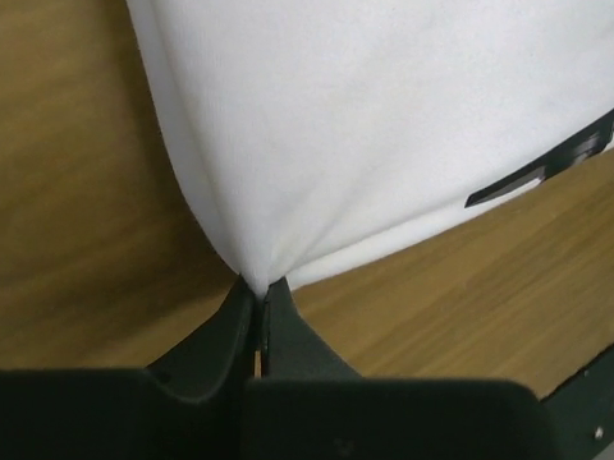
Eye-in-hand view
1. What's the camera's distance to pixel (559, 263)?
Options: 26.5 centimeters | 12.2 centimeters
26.5 centimeters
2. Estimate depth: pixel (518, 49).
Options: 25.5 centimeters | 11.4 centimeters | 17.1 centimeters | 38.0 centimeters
17.1 centimeters
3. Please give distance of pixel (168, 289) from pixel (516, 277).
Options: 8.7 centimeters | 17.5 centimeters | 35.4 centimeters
17.5 centimeters
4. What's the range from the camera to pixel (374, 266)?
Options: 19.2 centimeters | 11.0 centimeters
19.2 centimeters
